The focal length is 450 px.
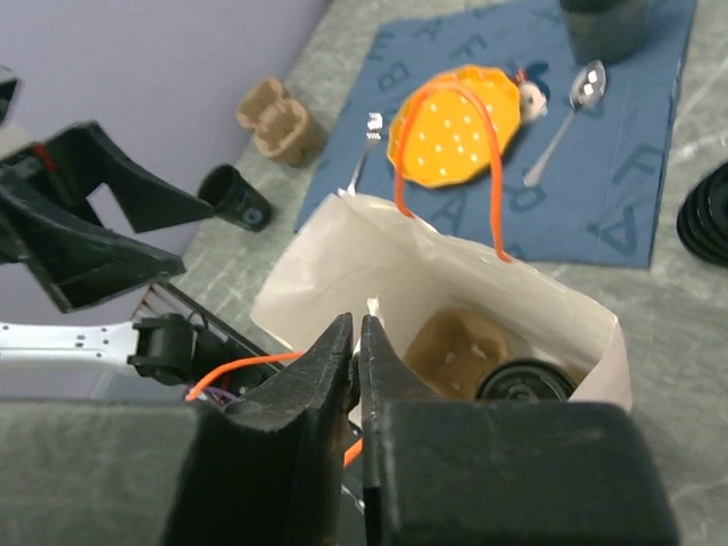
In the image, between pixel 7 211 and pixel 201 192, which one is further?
pixel 201 192

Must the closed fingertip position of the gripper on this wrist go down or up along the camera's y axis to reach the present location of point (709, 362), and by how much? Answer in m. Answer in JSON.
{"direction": "down", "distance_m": 0.064}

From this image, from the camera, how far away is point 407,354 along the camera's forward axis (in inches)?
4.23

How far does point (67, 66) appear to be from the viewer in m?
0.68

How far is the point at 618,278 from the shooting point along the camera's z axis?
463mm

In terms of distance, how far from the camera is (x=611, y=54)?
54.0 cm

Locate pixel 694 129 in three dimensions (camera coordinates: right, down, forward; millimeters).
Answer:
(349, -154, 479)

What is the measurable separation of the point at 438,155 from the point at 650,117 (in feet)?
0.84

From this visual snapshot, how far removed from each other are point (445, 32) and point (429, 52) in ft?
0.14

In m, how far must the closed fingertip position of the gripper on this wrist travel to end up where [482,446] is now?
0.12

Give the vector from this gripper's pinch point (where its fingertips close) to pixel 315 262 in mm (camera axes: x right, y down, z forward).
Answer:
(-39, -25, 198)

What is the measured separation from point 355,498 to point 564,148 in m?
0.49

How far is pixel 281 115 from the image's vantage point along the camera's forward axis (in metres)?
0.79

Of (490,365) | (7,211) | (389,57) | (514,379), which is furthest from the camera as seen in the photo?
(389,57)

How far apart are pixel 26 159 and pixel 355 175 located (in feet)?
1.48

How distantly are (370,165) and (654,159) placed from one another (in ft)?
1.26

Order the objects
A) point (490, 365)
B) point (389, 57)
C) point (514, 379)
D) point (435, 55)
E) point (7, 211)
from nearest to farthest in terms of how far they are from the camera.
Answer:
point (7, 211), point (514, 379), point (490, 365), point (435, 55), point (389, 57)

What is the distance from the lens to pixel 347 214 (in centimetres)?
34.3

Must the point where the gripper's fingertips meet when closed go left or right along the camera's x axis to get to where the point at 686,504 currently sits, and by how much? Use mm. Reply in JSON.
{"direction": "right", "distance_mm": 26}

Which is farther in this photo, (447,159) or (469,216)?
(447,159)

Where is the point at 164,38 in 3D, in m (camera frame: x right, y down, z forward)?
(-0.364, -0.407, 0.773)

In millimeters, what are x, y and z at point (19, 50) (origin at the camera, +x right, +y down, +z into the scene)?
(-509, -318, 639)

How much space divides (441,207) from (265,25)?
601 millimetres

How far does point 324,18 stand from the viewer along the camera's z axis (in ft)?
3.08

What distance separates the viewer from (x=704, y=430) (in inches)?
1.27

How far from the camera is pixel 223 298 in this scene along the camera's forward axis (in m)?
0.78

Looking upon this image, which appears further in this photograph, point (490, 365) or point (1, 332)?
point (1, 332)
